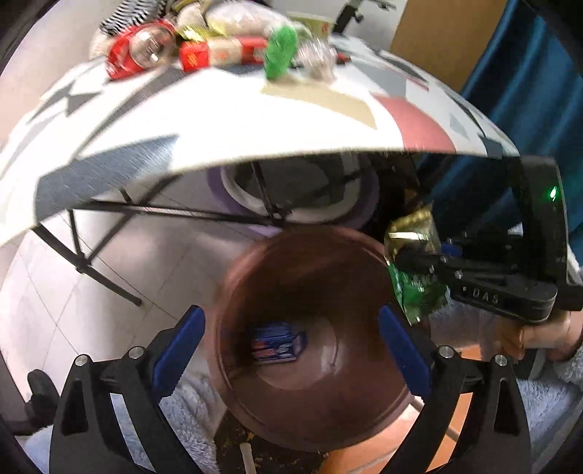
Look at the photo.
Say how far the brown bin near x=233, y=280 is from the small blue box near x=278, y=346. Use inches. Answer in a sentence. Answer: Measured point to point, the brown bin near x=233, y=280 and the small blue box near x=278, y=346 are 9.6 in apart.
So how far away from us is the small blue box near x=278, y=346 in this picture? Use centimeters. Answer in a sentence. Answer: The distance between the lens and the small blue box near x=278, y=346 is 40.4 cm.
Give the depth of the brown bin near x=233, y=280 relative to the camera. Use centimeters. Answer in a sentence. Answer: From where the picture was taken, the brown bin near x=233, y=280 is about 22.4 cm away.
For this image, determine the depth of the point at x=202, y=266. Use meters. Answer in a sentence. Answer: The range from the camera to the point at x=202, y=266 is 0.570 m.
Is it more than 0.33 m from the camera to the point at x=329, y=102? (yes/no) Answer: No
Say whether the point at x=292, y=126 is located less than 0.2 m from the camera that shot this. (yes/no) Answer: Yes
